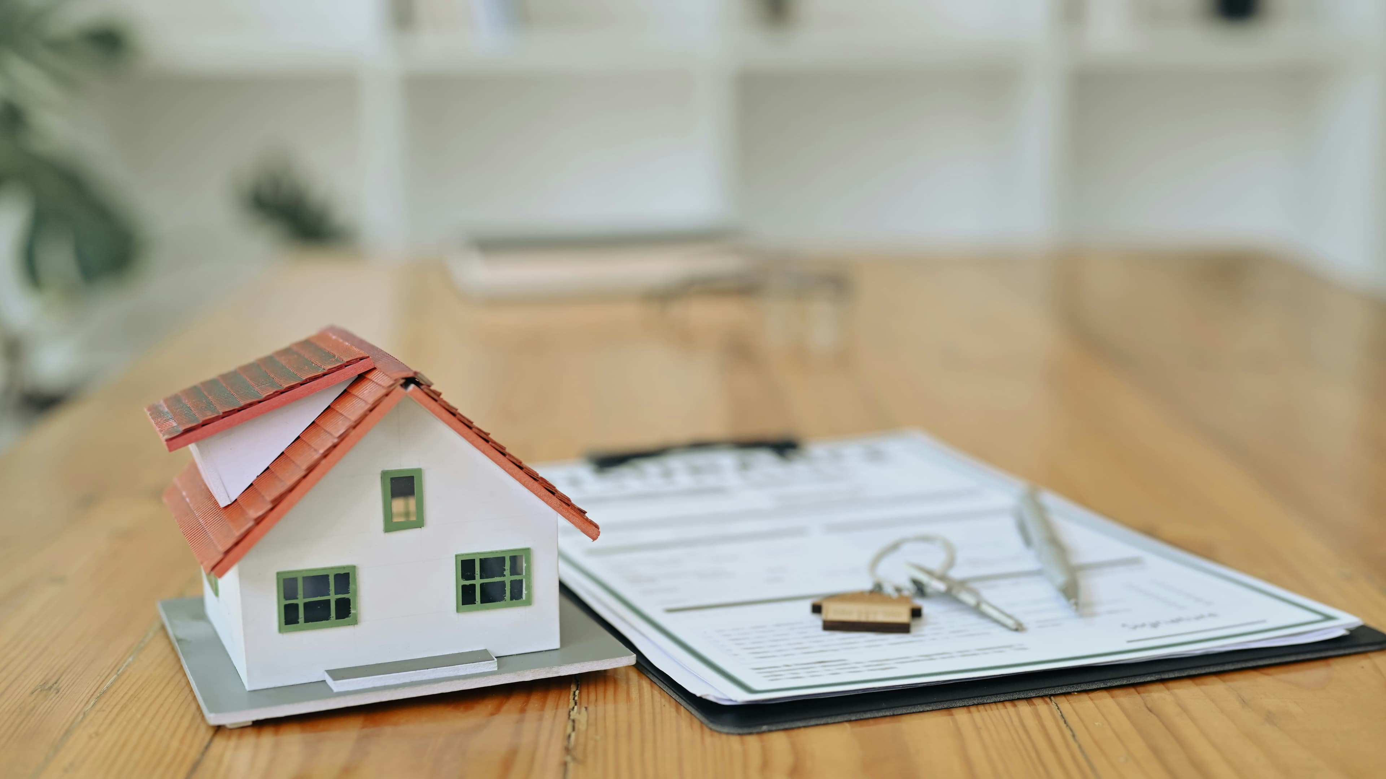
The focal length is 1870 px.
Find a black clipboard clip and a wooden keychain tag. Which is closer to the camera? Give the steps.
Black clipboard clip: pixel (691, 447), depth: about 79.3 cm
Wooden keychain tag: pixel (868, 612), depth: about 57.3 cm
Comparison: 57.3 < 79.3
Closer: wooden keychain tag
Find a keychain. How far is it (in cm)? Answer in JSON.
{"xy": [900, 605], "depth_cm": 57.5}
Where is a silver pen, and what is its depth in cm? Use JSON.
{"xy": [1047, 545], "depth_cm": 63.3}
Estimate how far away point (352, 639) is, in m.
0.529
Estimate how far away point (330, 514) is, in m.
0.524
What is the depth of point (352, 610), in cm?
52.7
